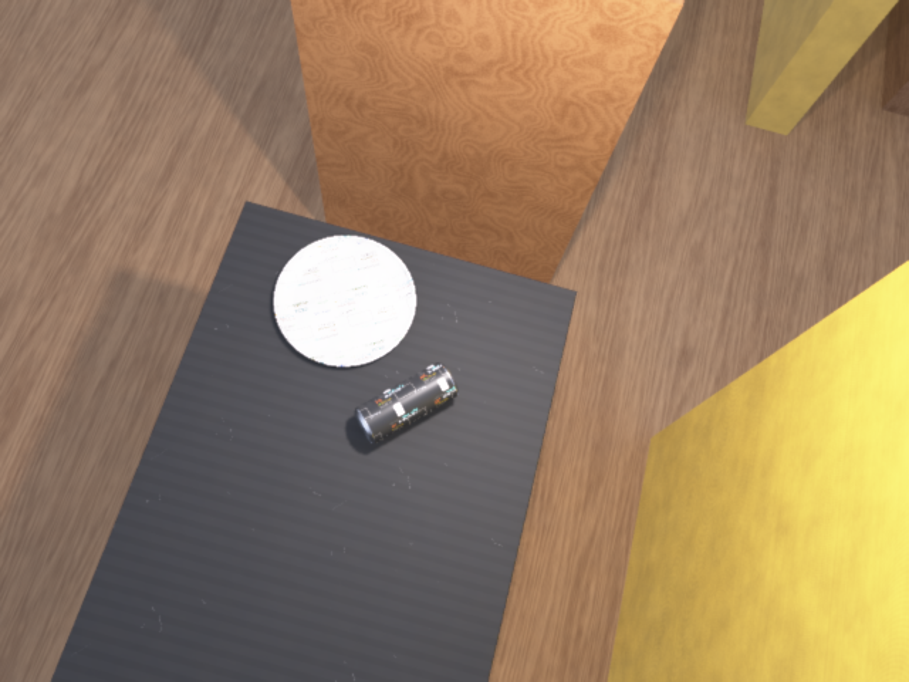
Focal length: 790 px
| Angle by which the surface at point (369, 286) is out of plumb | 90° |
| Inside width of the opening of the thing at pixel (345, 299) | 19.0 cm |
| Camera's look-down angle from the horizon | 70° |
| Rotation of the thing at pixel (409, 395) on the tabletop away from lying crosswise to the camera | 32° |
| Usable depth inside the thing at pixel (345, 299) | 1.2 cm |
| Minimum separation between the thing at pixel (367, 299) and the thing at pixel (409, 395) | 5.1 cm |
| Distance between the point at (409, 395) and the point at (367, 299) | 17.4 cm |
